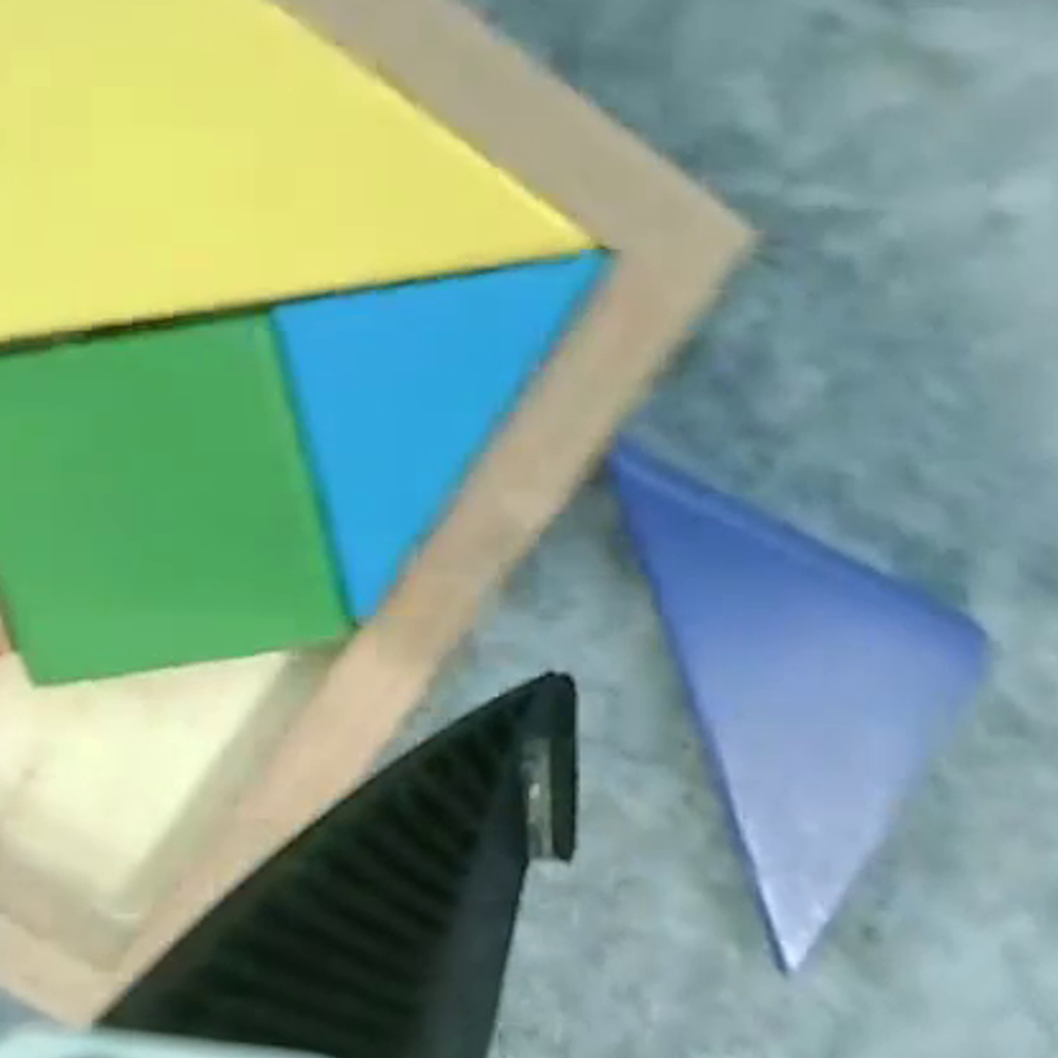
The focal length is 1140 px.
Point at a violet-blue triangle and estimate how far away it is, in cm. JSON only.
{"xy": [812, 659], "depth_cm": 12.7}
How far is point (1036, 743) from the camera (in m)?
0.137
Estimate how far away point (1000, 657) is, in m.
0.135
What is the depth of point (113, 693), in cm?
13.3
